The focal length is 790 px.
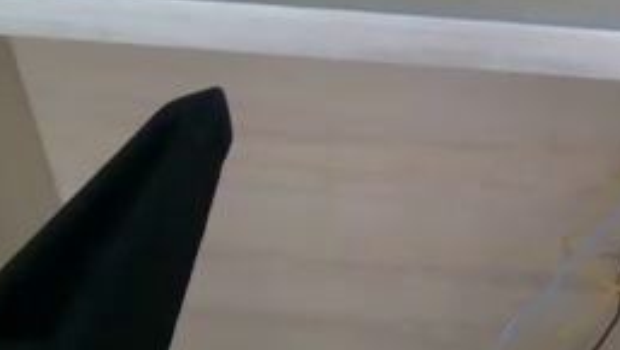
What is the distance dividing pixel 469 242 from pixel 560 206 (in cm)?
12.3

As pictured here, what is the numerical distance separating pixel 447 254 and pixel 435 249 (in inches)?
0.66

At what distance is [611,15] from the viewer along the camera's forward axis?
24.3 cm

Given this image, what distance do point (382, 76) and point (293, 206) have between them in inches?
8.55

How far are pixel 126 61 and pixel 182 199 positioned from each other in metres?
0.78

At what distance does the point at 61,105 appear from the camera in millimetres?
913

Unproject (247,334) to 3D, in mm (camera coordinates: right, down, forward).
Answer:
(-76, 218, 1114)

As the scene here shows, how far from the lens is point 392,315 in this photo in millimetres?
1032

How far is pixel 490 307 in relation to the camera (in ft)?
3.23

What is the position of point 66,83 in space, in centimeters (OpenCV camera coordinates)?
(-24.9, -9.9, 89.2)

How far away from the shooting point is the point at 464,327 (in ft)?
3.34

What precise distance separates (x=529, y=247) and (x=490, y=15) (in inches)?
27.86

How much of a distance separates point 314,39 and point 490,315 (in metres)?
0.80

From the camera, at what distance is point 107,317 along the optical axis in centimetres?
9.2

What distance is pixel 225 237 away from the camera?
100.3cm

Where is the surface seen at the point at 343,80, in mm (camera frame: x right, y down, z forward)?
(41, -99, 820)

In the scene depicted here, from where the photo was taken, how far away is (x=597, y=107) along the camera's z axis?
30.30 inches

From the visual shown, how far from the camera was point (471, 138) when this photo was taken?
83.1cm
